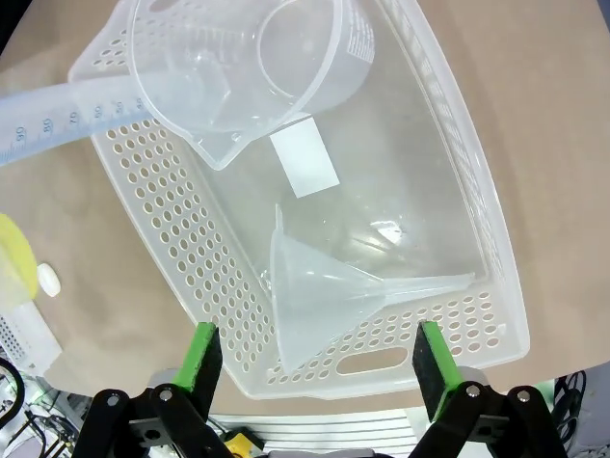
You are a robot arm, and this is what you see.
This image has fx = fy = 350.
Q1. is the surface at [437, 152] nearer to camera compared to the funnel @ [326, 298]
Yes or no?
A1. yes

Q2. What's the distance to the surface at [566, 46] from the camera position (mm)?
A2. about 160 mm

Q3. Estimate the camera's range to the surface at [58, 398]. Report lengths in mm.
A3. about 1297 mm

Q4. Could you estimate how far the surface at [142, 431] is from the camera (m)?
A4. about 0.088 m

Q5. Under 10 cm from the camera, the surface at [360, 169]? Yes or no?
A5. no

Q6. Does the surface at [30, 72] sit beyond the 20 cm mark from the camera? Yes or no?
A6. yes

